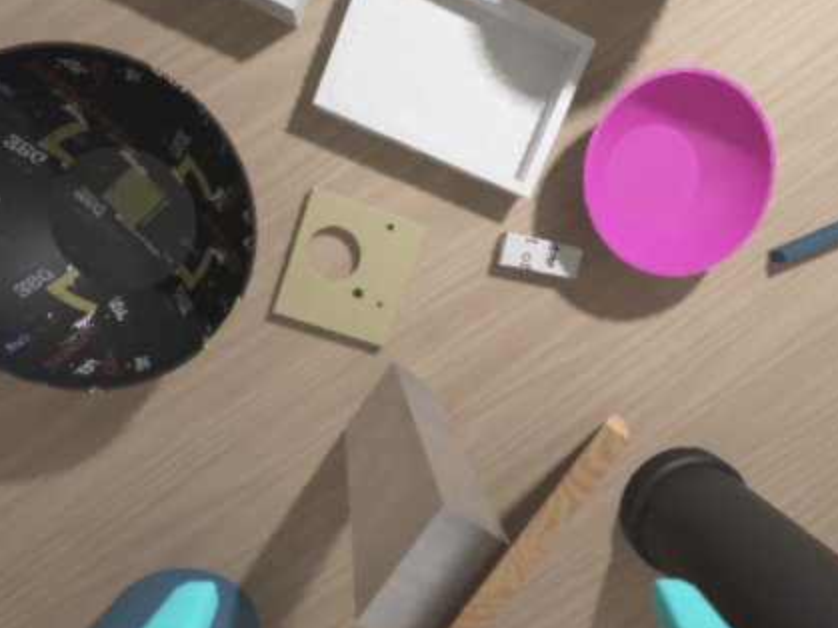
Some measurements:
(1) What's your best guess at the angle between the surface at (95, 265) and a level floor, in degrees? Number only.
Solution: 0
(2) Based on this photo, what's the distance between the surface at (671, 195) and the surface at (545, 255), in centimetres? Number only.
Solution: 9.3
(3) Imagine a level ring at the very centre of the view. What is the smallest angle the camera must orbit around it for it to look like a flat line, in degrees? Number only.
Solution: 78
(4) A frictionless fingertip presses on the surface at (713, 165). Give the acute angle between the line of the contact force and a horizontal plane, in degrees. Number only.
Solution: 49
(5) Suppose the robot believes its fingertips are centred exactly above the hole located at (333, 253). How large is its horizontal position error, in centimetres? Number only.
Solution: 2.4
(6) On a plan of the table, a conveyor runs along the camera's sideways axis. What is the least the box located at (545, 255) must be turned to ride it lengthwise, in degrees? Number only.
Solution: 12
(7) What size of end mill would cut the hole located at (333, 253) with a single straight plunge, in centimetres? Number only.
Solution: 3.3
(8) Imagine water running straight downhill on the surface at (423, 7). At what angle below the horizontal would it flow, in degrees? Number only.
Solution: 0
